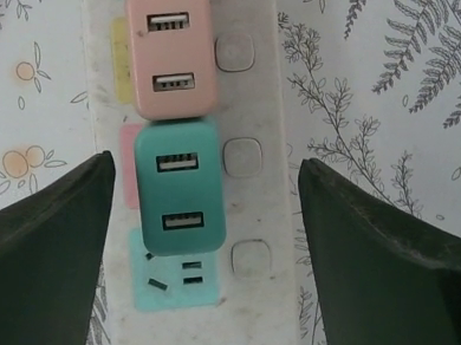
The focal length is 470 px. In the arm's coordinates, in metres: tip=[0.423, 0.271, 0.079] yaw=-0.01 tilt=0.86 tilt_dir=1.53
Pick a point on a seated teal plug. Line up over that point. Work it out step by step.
Seated teal plug: at (177, 186)
Going straight down, the gripper lands at: (204, 166)
Error right in the image ≈ -0.008 m
Error up in the image ≈ -0.005 m
Image right, in the arm's axes = (cos(yaw), sin(yaw)) = (cos(-0.01), sin(-0.01)) = (1.000, -0.010)
Image up, in the arm's axes = (-sin(yaw), cos(yaw)) = (0.010, 1.000)
Move = error right × image right + error up × image up = -0.008 × (1.000, -0.010) + (-0.005) × (0.010, 1.000) = (-0.008, -0.005) m
Goal = tip + move = (0.423, 0.271) + (-0.008, -0.005) = (0.415, 0.266) m
Distance to move = √((-0.008)² + (-0.005)²) = 0.009 m
Lined up before the move (within 0.02 m)? 0.009 < 0.02, so yes
